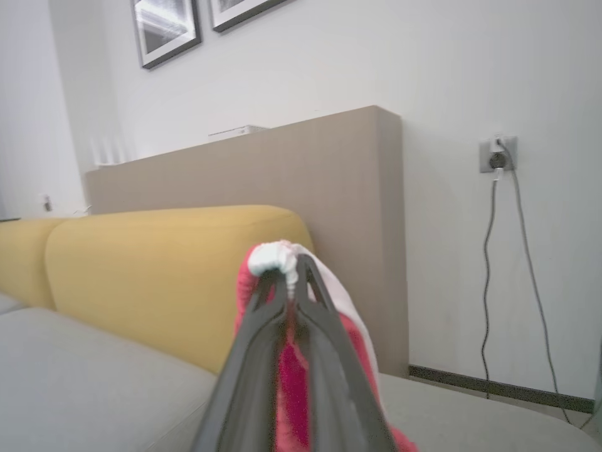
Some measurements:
Operator: distance from camera to the surface at (x=487, y=32) (centimetres)? Format: JSON
Robot: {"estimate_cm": 84.0}
Operator: Tell me how far it is between the beige panel near (x=294, y=176) and the surface at (x=439, y=301). Measure in centimetres. Format: JSON
Robot: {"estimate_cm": 63.5}
Operator: Find the distance between the surface at (x=27, y=19) and the camera. Measure in centimetres. Format: JSON
Robot: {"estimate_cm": 153.2}
Operator: Tell me the distance from the viewpoint to the beige panel near (x=294, y=176). Measure in centimetres. Format: JSON
Robot: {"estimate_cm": 89.5}
Operator: How far are the surface at (x=27, y=19) and the surface at (x=487, y=32) from each other (centimetres)? Format: JSON
Robot: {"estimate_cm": 215.6}
